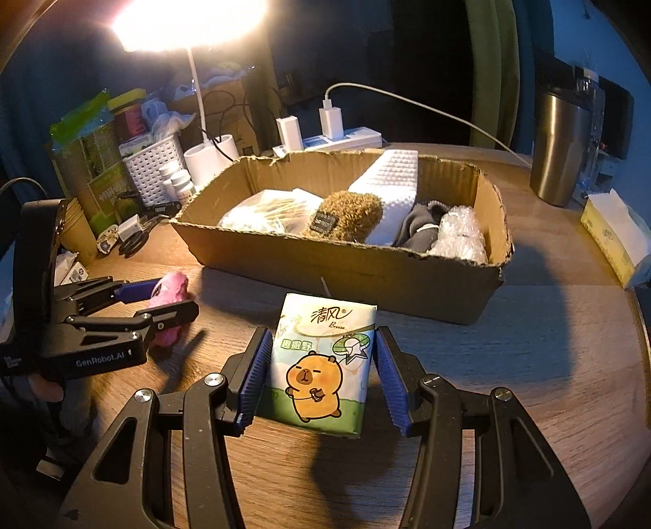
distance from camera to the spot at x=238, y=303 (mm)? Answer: 205 millimetres
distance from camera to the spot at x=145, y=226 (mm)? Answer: 333 millimetres
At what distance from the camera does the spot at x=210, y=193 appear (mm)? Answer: 238 millimetres
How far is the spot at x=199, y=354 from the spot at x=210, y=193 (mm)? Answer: 161 millimetres
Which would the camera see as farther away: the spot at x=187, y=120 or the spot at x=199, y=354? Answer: The spot at x=187, y=120
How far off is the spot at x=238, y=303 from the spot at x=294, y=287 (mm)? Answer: 52 millimetres
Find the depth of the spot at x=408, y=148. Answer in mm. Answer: 398 millimetres
